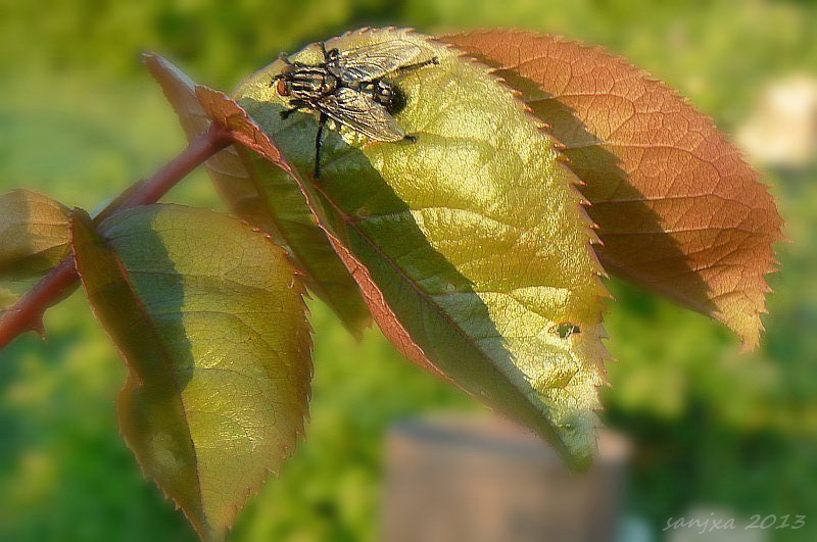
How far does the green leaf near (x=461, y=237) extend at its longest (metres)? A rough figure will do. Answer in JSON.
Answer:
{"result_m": 0.04}
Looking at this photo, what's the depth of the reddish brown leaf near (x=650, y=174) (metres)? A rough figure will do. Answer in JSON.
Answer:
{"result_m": 0.12}
